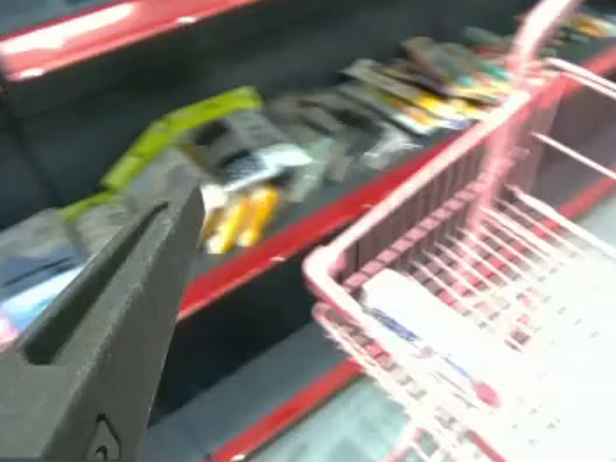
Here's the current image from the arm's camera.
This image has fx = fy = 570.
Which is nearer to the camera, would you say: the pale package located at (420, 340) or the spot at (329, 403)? the pale package located at (420, 340)
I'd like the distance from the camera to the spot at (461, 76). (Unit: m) 1.155 meters
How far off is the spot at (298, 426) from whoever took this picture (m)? 1.244 meters
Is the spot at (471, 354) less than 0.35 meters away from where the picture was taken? no
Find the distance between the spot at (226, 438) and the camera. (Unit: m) 1.134 meters
